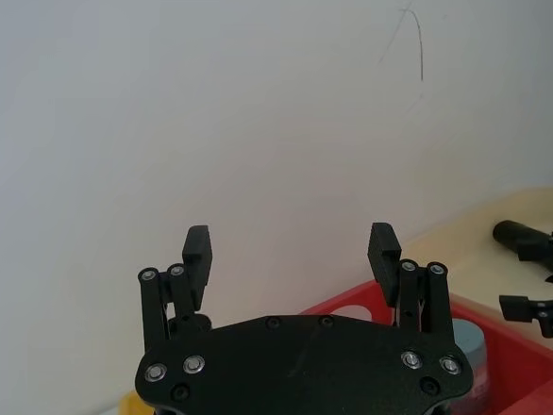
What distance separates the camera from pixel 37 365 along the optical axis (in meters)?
0.422

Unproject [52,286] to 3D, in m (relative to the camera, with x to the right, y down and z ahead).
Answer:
(-0.244, 0.086, 0.404)

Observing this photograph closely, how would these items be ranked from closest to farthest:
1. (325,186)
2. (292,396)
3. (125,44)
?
(292,396) → (125,44) → (325,186)

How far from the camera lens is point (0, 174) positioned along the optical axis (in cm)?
35.3

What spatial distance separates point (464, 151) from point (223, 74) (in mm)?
415

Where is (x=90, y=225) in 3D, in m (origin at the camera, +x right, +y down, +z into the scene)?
(-0.199, 0.020, 0.397)

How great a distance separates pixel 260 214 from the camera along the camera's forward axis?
46.9 centimetres

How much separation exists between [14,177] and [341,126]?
367 mm

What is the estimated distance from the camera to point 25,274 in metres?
0.390

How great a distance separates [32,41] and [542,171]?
2.629ft

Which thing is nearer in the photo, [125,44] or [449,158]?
[125,44]

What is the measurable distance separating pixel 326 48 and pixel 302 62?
3.6 cm

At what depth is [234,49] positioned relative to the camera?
397 mm

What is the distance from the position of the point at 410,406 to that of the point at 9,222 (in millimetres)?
409

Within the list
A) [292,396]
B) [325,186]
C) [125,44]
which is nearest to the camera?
[292,396]

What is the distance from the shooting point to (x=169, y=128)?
395 mm

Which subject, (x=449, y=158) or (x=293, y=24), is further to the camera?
(x=449, y=158)

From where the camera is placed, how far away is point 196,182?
42.5cm

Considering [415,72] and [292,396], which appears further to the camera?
[415,72]

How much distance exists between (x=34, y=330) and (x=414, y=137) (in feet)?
1.786

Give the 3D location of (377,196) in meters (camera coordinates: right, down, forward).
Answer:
(0.147, -0.016, 0.543)

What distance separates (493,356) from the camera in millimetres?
323

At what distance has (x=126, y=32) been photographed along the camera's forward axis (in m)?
0.355
